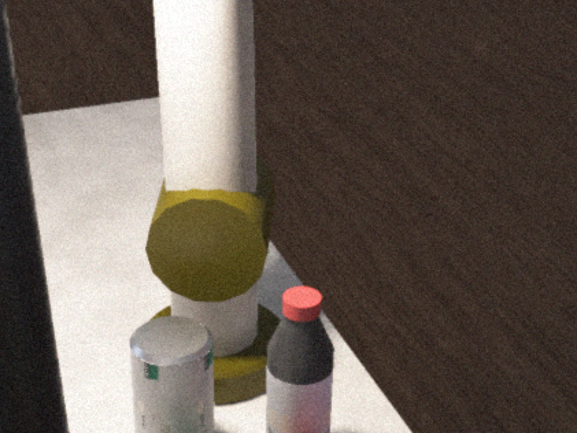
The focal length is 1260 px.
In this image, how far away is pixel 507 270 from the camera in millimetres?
2678

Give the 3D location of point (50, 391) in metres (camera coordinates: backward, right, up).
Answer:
(-0.422, -0.080, -0.059)

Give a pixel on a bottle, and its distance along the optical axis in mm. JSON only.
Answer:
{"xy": [298, 377], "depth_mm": 981}

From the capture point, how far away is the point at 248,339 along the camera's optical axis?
3.712ft

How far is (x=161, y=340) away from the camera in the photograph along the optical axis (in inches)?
38.96

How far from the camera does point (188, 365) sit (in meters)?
0.973

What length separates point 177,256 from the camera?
1.051 metres

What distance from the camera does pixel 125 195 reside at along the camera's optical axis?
145.1 centimetres

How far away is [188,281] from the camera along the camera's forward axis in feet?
3.487

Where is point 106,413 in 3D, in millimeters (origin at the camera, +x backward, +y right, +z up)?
(-1103, -160, -173)

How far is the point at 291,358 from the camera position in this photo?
977 millimetres
